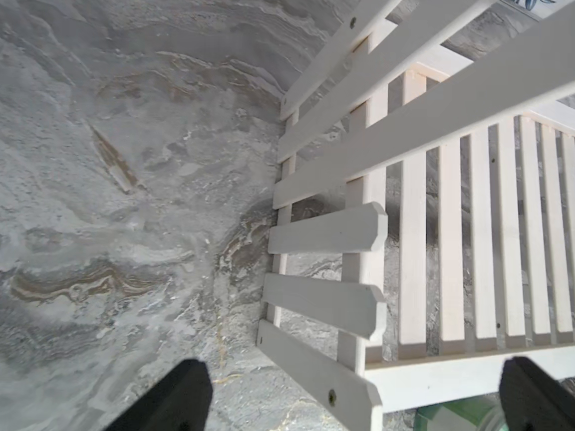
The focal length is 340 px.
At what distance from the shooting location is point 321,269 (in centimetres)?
31.6

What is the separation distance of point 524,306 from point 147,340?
0.903ft

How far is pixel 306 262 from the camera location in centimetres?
31.2

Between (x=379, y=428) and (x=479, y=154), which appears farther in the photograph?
(x=479, y=154)

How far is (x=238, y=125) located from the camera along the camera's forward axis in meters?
0.303

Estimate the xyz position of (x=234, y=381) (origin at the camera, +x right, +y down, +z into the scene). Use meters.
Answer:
(-0.037, 0.120, 0.284)

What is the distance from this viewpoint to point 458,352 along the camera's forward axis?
0.197m

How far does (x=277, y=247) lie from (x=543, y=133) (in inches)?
9.84

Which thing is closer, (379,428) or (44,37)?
(379,428)

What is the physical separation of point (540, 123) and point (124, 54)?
350mm

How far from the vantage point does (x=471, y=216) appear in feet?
0.712

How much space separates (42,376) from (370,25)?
28.2 centimetres

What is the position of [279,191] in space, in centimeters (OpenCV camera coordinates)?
(-0.4, -2.0, 28.9)

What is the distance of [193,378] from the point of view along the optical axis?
0.326 ft

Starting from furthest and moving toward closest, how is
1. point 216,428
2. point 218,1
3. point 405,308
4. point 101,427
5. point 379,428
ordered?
point 218,1 > point 216,428 > point 101,427 > point 405,308 > point 379,428

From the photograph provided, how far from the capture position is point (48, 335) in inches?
10.00

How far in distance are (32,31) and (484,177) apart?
13.16 inches

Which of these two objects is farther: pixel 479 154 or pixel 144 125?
pixel 144 125

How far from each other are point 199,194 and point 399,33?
0.196m

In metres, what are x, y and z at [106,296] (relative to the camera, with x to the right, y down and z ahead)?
(-0.119, 0.050, 0.264)

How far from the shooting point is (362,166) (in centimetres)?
16.6

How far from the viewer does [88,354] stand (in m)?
0.259

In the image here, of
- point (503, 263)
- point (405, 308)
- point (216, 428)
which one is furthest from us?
point (216, 428)
